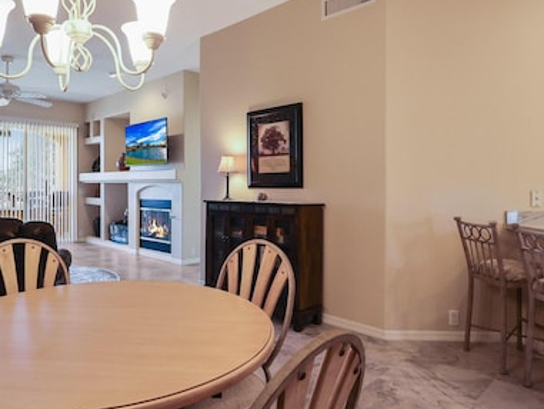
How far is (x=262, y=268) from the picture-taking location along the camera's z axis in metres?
1.85

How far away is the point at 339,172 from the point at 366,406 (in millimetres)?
1796

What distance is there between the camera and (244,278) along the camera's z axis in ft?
6.18

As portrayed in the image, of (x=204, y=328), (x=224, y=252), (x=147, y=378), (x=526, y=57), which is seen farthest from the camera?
(x=224, y=252)

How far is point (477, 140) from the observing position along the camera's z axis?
3.21 m

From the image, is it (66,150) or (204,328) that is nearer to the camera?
(204,328)

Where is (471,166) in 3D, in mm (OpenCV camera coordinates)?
(1429, -287, 3219)

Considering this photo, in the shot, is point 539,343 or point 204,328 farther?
point 539,343

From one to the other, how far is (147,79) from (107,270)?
308 centimetres

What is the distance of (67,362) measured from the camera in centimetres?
99

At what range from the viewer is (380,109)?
3.22 meters

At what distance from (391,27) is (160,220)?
4512 mm

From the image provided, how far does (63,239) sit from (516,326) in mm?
7475

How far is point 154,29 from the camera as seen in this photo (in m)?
1.72

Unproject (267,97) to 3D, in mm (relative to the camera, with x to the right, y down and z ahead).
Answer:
(-60, -1033, 3951)

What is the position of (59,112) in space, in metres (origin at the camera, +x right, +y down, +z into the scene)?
(-4.21, -1.82, 7.55)

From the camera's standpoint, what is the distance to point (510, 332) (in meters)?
2.96

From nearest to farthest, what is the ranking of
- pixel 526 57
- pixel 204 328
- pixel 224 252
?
pixel 204 328 → pixel 526 57 → pixel 224 252

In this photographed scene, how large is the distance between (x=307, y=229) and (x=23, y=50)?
13.4ft

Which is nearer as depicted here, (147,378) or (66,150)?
(147,378)

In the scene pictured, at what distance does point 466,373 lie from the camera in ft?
9.01

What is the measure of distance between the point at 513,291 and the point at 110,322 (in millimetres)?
2948

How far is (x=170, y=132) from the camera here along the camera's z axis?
6050 mm
